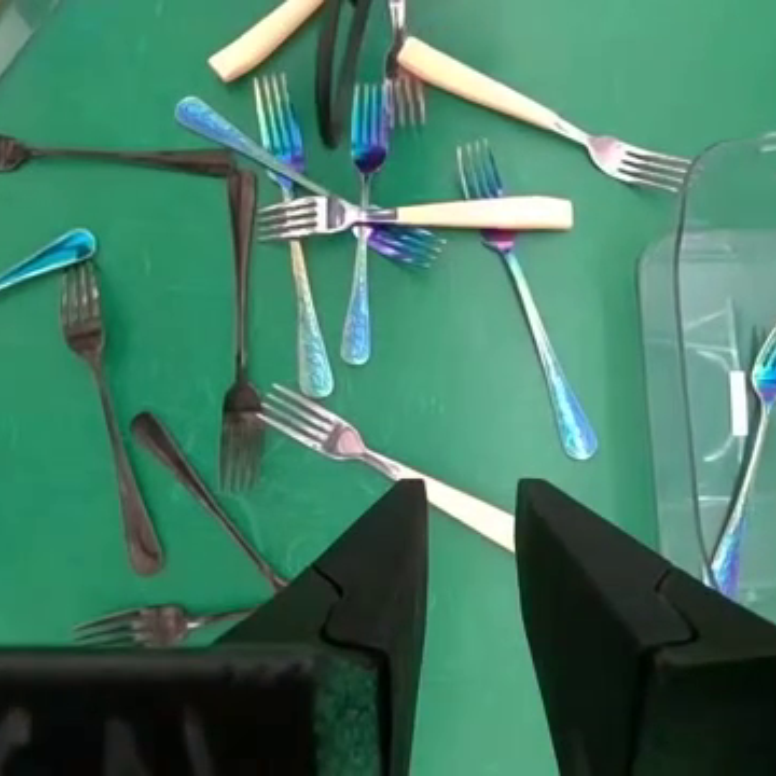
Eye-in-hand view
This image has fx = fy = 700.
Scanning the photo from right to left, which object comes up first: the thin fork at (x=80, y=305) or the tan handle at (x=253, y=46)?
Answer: the tan handle
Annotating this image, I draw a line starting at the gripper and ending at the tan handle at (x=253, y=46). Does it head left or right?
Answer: left
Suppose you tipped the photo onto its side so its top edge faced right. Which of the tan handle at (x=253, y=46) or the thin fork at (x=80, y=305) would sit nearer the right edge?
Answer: the tan handle
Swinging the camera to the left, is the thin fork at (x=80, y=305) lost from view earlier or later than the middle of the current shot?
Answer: later
